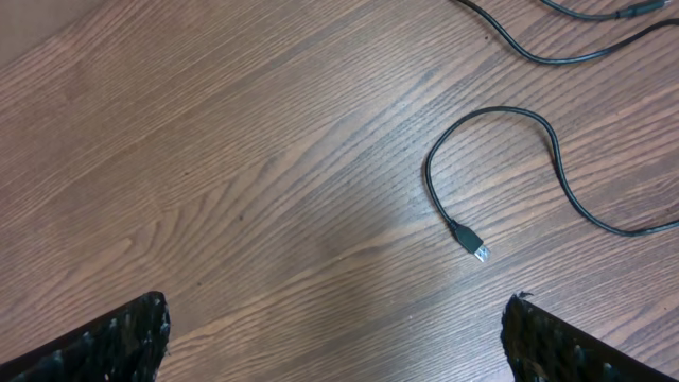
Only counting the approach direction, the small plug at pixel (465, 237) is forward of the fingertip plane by 0.203 metres.
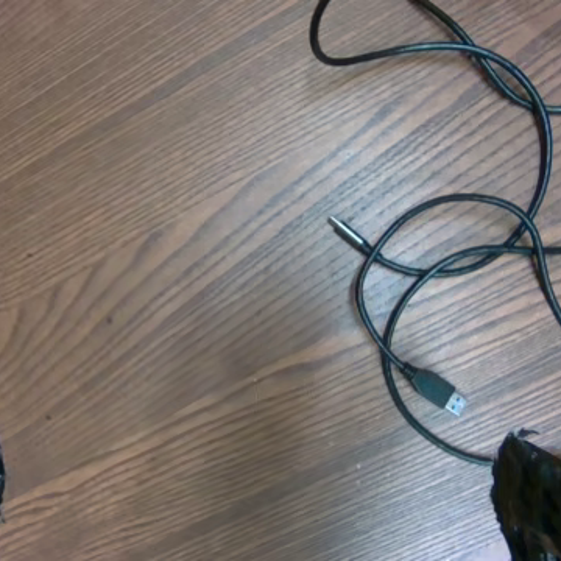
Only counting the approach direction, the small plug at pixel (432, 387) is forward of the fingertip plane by 0.187 metres.
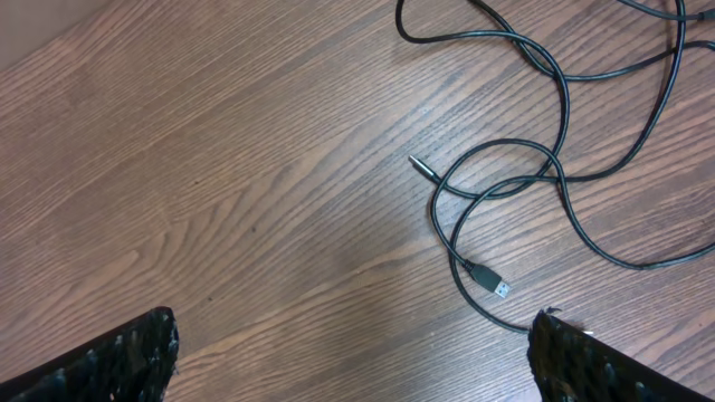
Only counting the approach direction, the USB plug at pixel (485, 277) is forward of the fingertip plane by 0.187 metres.
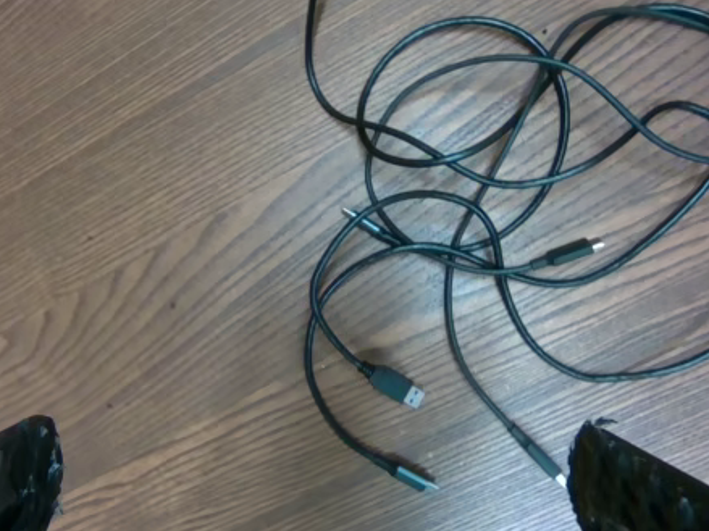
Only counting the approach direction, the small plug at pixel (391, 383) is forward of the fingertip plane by 0.189 metres.
